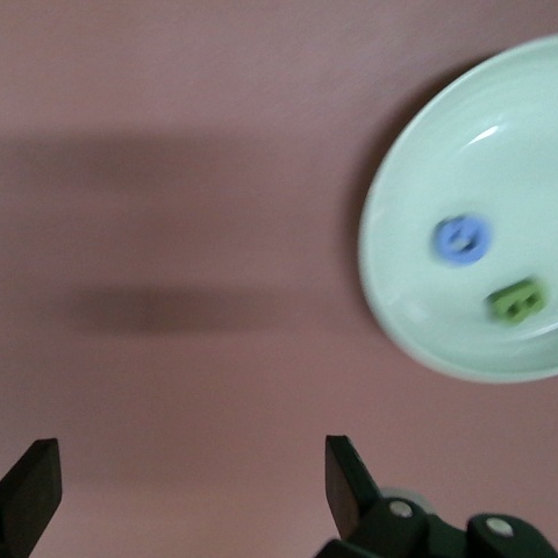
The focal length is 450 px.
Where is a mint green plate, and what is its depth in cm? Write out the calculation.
Location: (496, 150)
Edges: (475, 68), (475, 380)
Size in pixels = 380 - 68 = 312 px
Physical size: about 18.7 cm
Distance from the camera = focal length * physical size / size in pixels = 450 * 18.7 / 312 = 27.0 cm
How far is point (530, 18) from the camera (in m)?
0.239
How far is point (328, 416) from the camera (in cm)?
33.4
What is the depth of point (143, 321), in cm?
31.0
